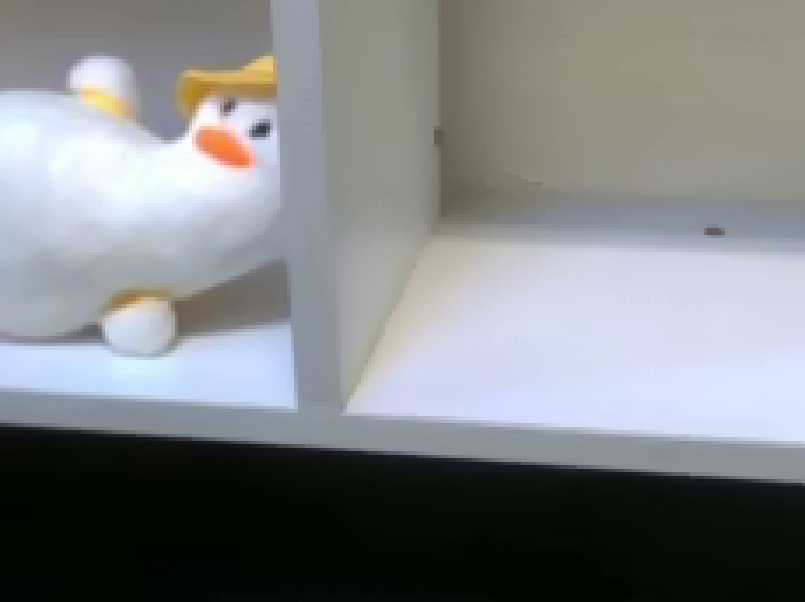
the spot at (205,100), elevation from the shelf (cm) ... 7
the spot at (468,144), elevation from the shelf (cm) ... 2
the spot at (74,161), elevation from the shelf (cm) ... 6
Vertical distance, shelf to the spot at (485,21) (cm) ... 7
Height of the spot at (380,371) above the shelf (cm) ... 0
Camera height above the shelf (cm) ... 16
